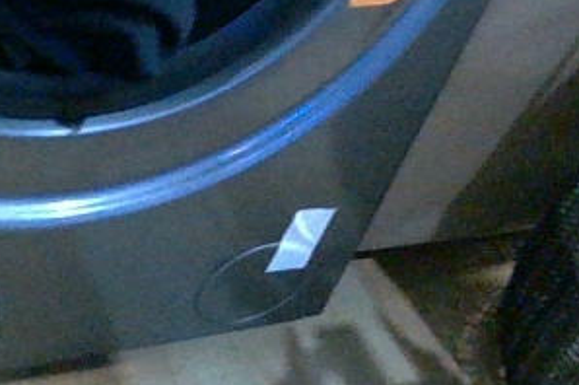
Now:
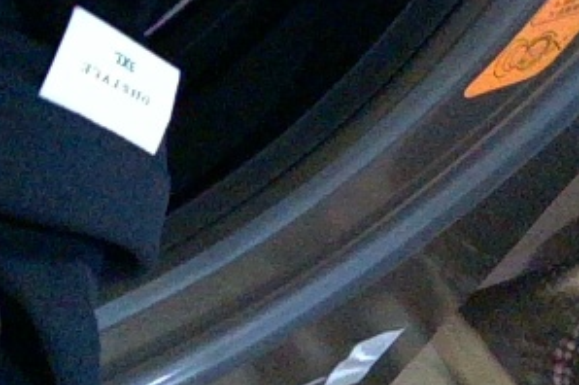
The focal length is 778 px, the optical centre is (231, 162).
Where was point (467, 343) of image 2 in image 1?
[396, 299]
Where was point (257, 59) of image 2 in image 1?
out of view
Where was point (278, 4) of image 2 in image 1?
out of view
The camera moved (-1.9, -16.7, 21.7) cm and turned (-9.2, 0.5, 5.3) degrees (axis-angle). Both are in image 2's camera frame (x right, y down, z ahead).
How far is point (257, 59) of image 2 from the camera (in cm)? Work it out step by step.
In image 1: out of view, so can't triangulate
Depth by eye ≈ 28.4 cm
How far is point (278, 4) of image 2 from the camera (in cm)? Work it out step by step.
In image 1: out of view, so can't triangulate
Depth by eye ≈ 28.2 cm
